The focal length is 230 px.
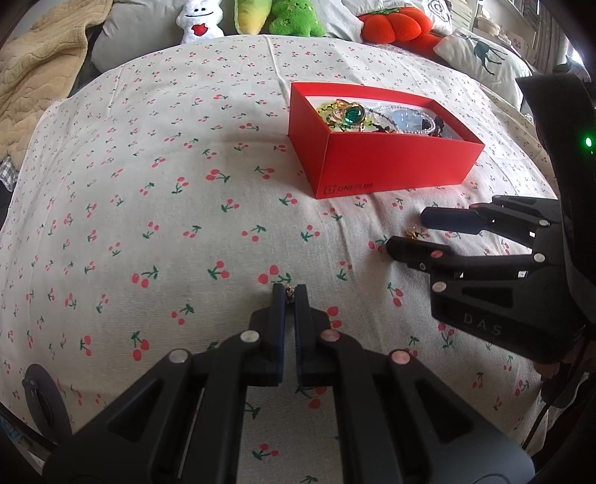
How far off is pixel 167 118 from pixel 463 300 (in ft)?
1.000

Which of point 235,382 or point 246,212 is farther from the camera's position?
point 246,212

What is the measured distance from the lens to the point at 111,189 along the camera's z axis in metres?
0.155

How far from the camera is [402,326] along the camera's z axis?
114 mm

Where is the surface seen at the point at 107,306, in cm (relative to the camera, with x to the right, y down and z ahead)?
(-11.4, 4.6, 10.6)

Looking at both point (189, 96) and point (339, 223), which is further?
point (189, 96)

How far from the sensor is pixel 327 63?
31.3 cm

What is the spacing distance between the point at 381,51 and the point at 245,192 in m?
0.539

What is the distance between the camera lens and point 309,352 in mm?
72

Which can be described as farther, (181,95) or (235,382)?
(181,95)

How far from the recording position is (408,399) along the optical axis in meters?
0.045

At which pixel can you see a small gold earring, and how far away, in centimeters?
(414, 232), 15.5 centimeters

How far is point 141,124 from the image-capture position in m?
0.213

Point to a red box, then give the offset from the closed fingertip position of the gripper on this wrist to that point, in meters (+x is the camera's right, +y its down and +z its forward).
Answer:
[391, 164], offset (0.076, -0.087, 0.020)

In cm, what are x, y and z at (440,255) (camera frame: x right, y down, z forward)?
(8.2, 1.1, 10.3)

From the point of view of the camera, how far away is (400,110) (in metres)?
0.184

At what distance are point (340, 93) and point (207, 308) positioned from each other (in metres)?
0.208

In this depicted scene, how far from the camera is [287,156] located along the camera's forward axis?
0.185m

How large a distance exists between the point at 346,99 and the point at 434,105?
0.121 meters
